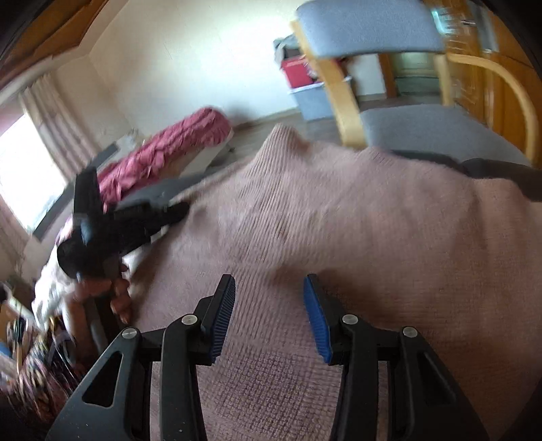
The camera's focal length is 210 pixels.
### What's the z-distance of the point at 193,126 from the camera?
Close to 144.2 cm.

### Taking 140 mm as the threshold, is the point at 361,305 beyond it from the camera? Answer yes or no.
no

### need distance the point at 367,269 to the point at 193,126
I get 168.1 cm.

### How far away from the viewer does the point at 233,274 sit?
Close to 16.3 cm.

